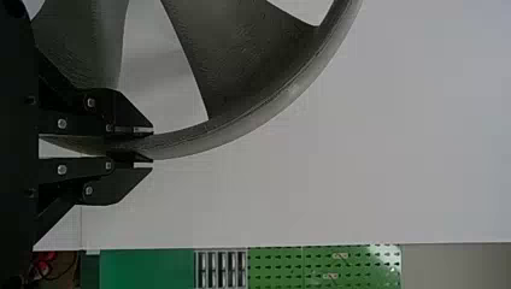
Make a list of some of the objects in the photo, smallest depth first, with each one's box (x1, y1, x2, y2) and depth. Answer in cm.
- metal slotted rack: [194, 249, 248, 289], 108.7 cm
- green panel: [248, 248, 304, 289], 125.1 cm
- green panel: [304, 246, 401, 289], 126.7 cm
- green perforated board: [248, 244, 401, 289], 127.3 cm

